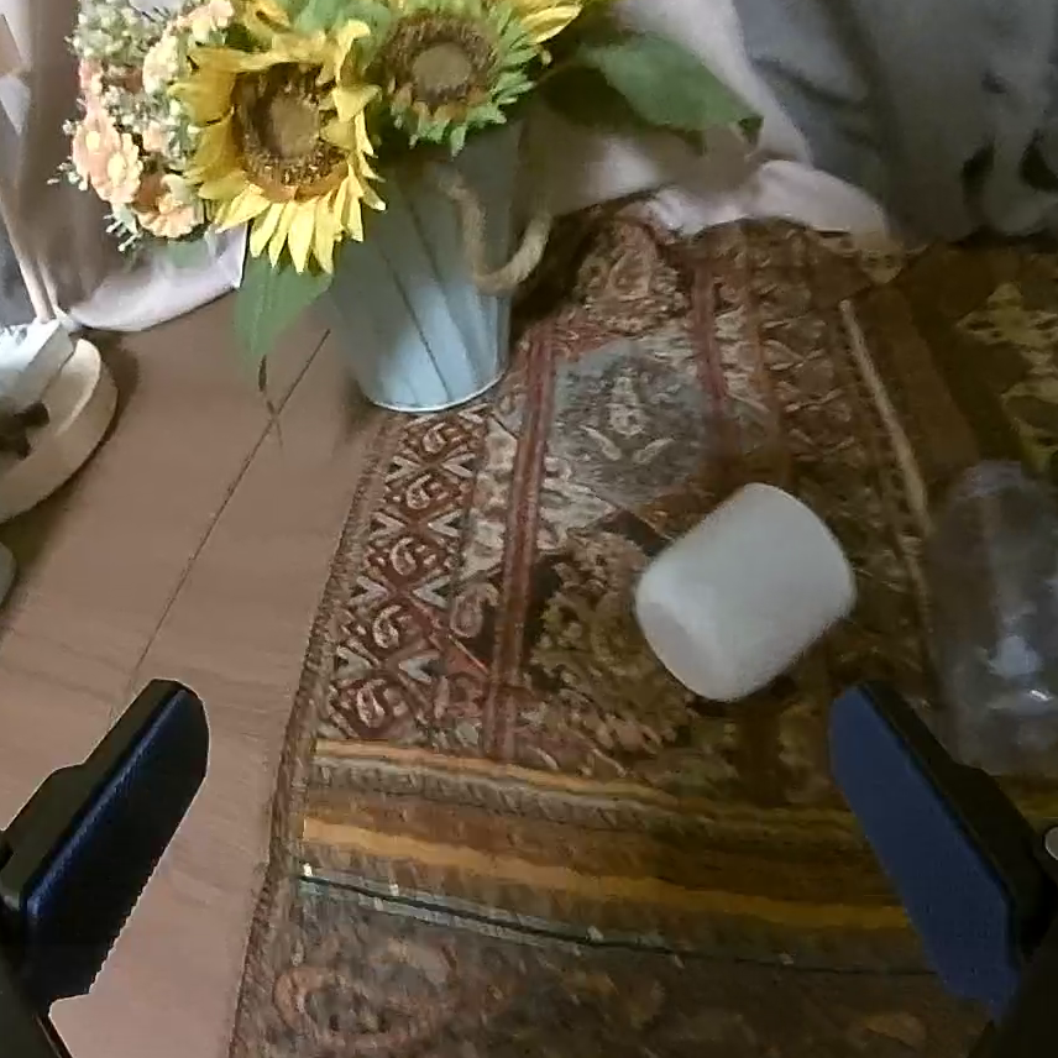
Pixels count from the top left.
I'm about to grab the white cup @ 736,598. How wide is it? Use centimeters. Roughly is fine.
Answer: That'd be about 8cm.
